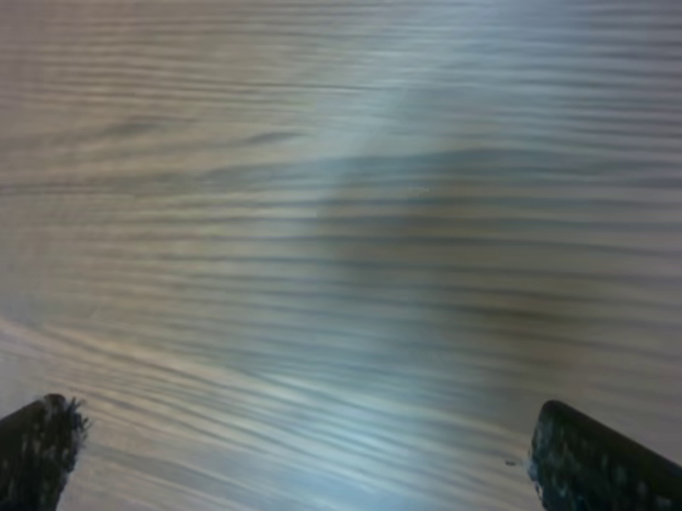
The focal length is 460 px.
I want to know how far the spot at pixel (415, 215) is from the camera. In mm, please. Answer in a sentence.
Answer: The distance from the camera to the spot at pixel (415, 215) is 196 millimeters.
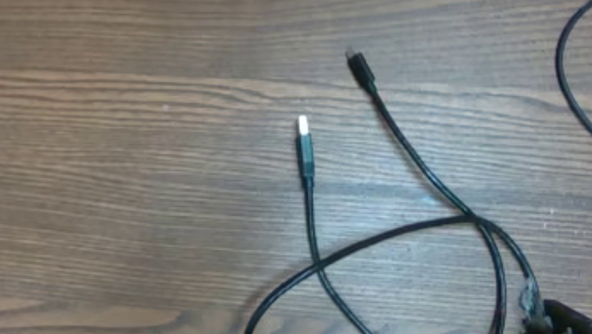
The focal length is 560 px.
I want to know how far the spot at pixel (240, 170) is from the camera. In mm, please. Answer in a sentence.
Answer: The distance from the camera to the spot at pixel (240, 170) is 387 millimeters.
